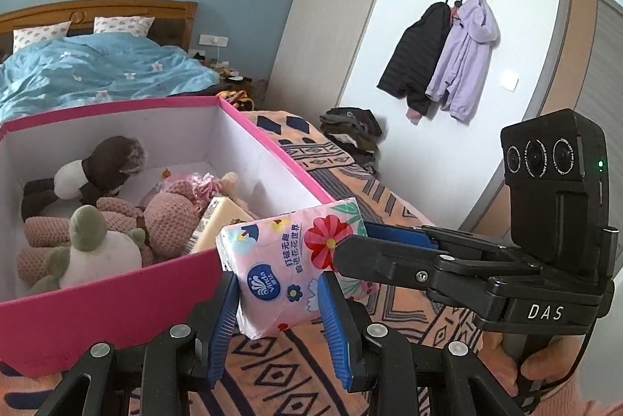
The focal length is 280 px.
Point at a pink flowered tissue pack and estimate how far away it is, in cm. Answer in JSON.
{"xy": [279, 274], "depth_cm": 11.8}
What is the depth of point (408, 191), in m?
1.516
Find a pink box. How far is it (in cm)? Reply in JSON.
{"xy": [100, 310], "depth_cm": 12.1}
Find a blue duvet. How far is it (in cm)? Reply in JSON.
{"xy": [69, 82], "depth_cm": 77.8}
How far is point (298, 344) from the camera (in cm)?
22.7
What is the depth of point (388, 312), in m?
0.280
